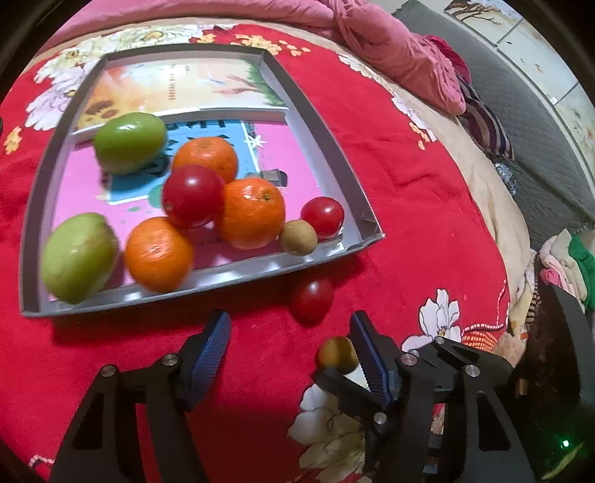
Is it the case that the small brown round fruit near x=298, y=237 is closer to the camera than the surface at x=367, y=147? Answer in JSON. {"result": true}
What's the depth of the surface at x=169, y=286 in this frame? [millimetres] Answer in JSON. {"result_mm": 96}
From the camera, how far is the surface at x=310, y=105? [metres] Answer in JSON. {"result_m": 0.186}
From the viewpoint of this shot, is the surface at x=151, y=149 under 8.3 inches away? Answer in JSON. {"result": true}
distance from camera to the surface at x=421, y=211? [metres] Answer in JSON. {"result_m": 0.237}
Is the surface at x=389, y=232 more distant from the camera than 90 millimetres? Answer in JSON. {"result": true}
